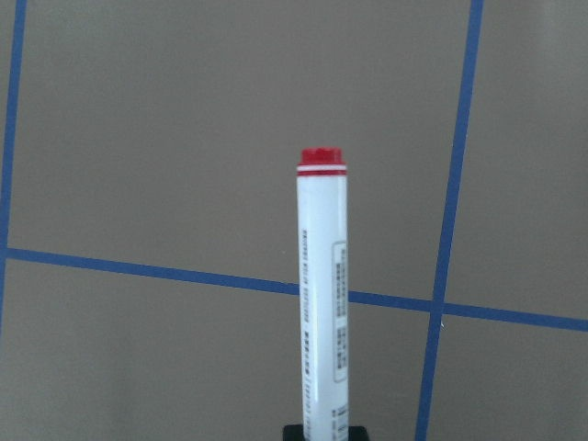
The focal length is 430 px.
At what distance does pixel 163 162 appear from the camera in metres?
0.379

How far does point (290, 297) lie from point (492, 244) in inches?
7.08

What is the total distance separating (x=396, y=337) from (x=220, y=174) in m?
0.212

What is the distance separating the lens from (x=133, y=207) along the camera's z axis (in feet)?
1.262

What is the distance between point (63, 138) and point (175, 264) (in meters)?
0.152

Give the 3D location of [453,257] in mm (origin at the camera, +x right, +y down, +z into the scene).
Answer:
(137, 30, 367)

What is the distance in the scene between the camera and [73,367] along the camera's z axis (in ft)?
1.314

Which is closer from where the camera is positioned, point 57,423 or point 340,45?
point 340,45

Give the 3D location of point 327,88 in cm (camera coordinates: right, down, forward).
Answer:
(2.9, -11.4, 36.5)

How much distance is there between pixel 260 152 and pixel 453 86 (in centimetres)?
17.2

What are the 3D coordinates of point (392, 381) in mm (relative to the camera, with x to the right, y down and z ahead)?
(88, 142, 379)

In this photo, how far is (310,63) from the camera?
36.4 centimetres

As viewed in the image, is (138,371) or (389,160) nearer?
(389,160)

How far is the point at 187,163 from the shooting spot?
14.88 inches

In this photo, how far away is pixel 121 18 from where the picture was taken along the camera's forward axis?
1.225ft

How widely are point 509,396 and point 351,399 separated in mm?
138

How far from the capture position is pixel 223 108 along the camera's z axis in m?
0.372

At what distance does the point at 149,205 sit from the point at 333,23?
0.225 metres

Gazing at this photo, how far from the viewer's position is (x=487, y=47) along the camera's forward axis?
35.3 centimetres

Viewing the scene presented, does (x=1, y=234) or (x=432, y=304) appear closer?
(x=432, y=304)

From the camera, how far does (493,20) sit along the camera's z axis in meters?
0.351
